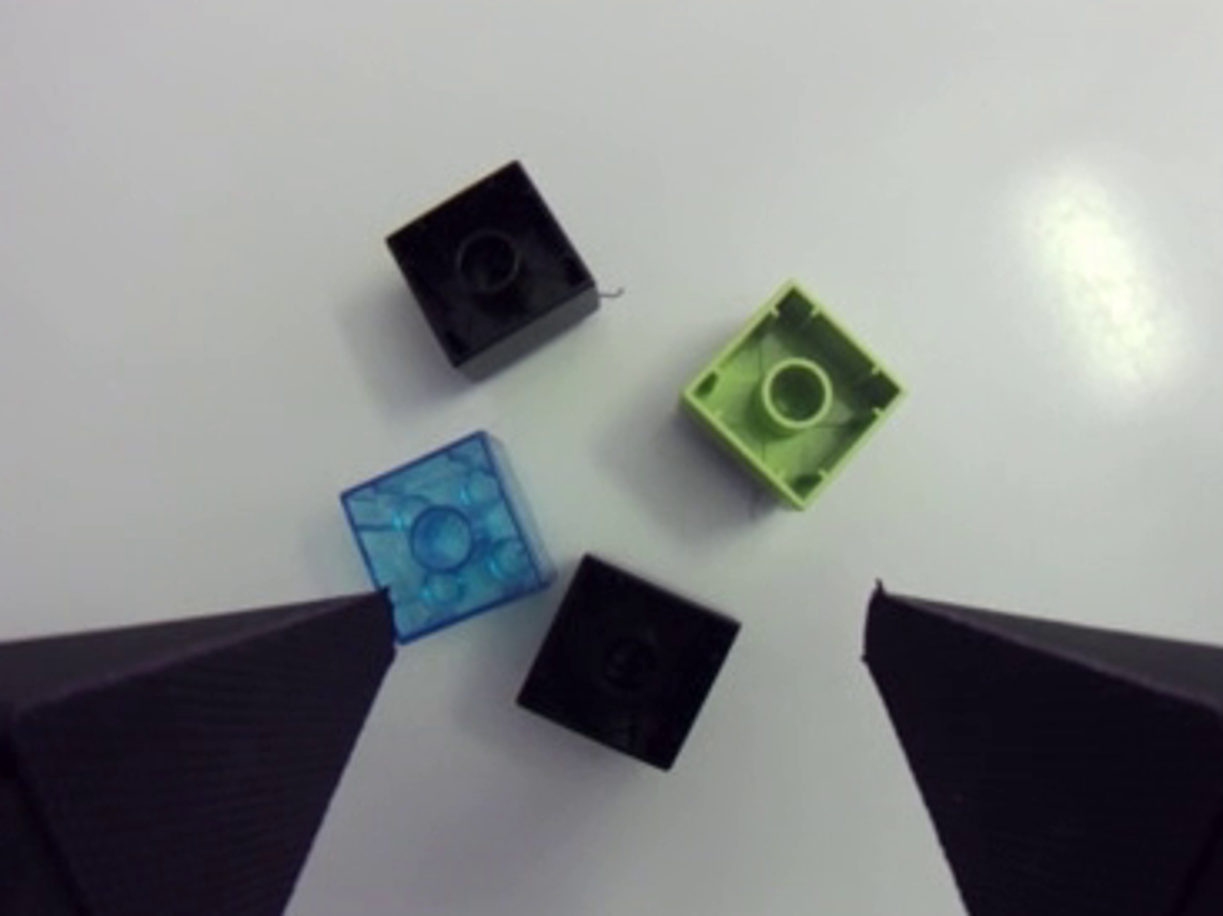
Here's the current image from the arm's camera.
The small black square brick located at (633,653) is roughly 3.1 cm across.
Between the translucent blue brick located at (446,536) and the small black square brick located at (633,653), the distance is 4.1 cm.
